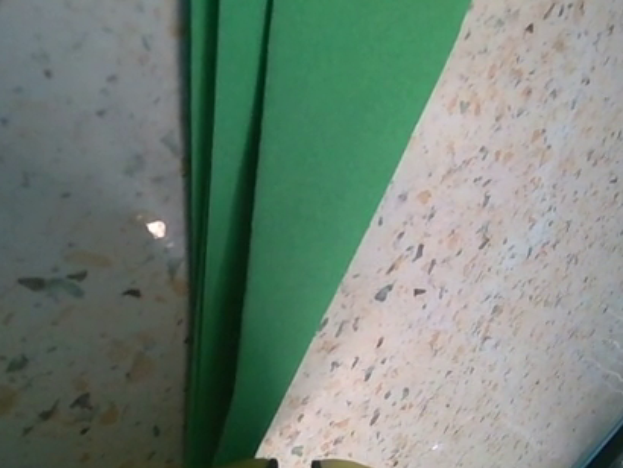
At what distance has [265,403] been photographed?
0.089m

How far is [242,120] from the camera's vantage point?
0.064 meters

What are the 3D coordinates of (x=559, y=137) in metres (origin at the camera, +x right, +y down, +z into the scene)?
(0.052, -0.020, 0.127)

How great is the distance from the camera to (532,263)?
0.149 metres

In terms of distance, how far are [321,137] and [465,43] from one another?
3.1cm

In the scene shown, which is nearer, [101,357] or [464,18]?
[101,357]

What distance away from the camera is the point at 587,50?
119 mm

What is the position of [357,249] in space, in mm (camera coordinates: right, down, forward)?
(7, 3, 92)

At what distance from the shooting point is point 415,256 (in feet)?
0.346

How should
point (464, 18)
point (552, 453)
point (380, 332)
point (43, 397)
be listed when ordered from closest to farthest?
point (43, 397) < point (464, 18) < point (380, 332) < point (552, 453)

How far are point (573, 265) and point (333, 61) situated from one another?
131 millimetres

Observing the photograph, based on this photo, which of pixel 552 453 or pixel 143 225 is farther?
pixel 552 453

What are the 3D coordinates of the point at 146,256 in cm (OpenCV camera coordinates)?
(-1.8, 0.2, 6.3)

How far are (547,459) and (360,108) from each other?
268mm

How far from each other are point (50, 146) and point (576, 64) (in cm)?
10.3

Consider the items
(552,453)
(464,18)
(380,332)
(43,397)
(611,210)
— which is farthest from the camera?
(552,453)

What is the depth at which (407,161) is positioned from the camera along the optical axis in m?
0.091

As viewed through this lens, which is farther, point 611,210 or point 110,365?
point 611,210

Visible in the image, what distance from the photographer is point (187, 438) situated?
80 mm

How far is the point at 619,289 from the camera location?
0.751ft

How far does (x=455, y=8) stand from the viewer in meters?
0.081

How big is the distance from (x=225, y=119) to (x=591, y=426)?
1.108 feet
